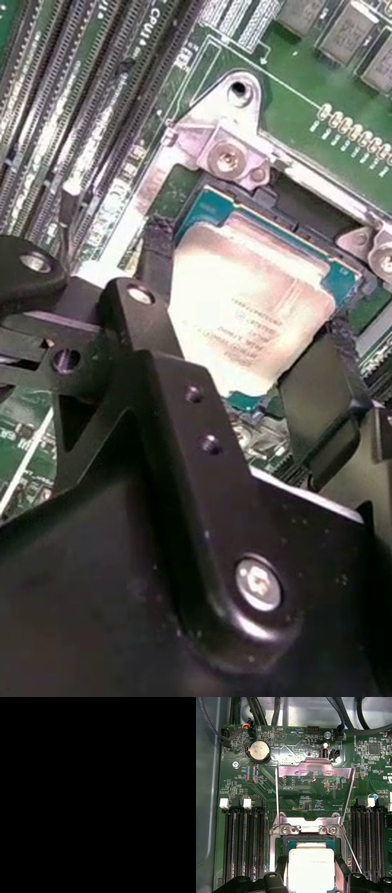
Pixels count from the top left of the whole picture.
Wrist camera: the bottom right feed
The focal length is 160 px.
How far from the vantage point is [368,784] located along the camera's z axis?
16.9 cm

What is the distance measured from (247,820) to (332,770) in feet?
0.324

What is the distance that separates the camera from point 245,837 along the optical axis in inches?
6.22

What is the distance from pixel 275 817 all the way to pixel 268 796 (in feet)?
0.073

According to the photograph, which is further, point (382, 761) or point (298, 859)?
point (382, 761)

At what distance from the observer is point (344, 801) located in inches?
6.55

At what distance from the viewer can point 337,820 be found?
0.536ft

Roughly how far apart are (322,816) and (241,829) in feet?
0.263

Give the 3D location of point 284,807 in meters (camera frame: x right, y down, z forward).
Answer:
(-0.009, 0.012, 0.164)

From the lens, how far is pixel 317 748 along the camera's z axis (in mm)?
172

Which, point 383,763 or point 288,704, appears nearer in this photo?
point 383,763

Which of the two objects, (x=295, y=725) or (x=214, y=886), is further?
(x=295, y=725)

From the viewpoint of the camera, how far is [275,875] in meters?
0.105

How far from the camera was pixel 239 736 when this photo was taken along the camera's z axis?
0.563 feet

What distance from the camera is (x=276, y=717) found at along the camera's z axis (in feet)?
0.625

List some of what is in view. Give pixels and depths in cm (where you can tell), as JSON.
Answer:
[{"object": "coin battery", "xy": [258, 750], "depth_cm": 16.4}, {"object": "cpu cover", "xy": [314, 767]}]

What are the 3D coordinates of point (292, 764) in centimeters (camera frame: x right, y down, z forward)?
(-0.2, -3.1, 16.9)

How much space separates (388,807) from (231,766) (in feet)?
0.526
